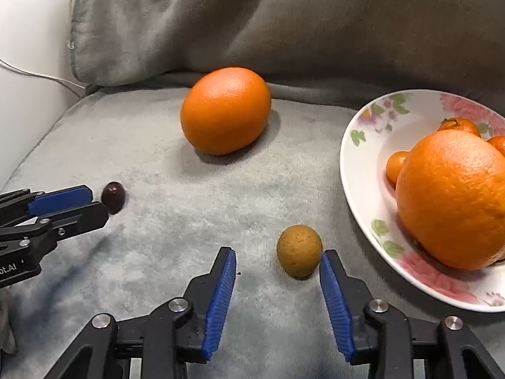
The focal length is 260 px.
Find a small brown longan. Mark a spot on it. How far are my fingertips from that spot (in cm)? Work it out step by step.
Where the fingertips would meet: pixel (277, 261), depth ≈ 12.9 cm
Small brown longan: pixel (299, 251), depth ≈ 12.6 cm
Forward = object depth - fingertip depth = 12.6 - 12.9 = -0.3 cm
Right of the fingertips ≈ 1.1 cm
Down from the fingertips ≈ -0.6 cm
Straight-line distance = sqrt(forward^2 + right^2 + down^2) = sqrt((-0.3)^2 + 1.1^2 + (-0.6)^2) = 1.3 cm
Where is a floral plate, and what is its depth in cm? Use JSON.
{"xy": [370, 193], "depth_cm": 14.1}
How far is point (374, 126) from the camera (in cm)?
17.0
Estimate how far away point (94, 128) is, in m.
0.27
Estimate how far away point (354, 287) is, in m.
0.08
